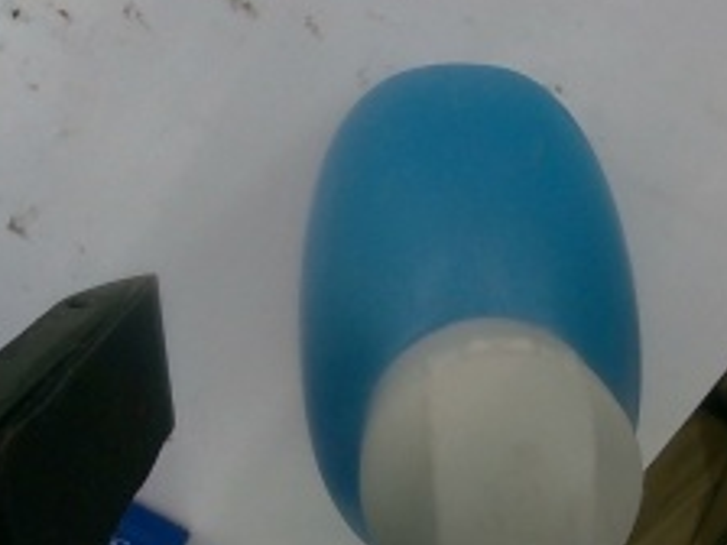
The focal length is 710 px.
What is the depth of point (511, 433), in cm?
7.3
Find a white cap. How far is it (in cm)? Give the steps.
Location: (501, 462)
Endpoints: (361, 484), (640, 484)
Span in pixels = 640 - 361 = 279 px
Actual span ≈ 3.1 cm
Depth = focal length × actual span / span in pixels = 710 × 3.1 / 279 = 7.9 cm
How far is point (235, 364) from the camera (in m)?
0.272
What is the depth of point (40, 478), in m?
0.068
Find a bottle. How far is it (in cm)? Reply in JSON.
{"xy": [472, 351], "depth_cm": 8.1}
